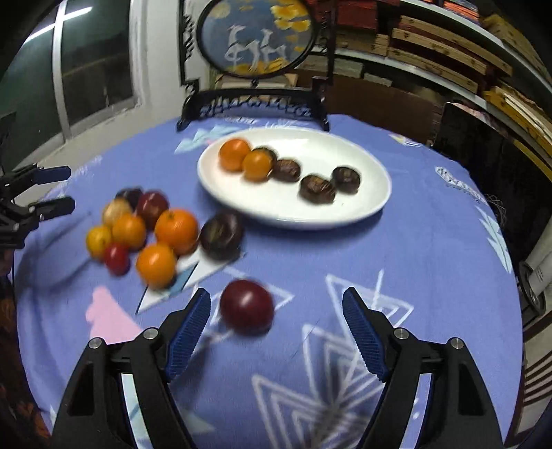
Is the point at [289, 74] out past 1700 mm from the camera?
nope
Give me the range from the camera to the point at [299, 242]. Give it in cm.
Around 20.6 cm.
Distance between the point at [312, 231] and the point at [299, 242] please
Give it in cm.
Straight line: 2.1 cm.
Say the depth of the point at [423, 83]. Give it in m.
Roughly 0.718 m.
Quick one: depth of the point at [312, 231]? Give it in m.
It's roughly 0.217 m from the lens.
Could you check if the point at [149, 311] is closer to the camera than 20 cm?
yep
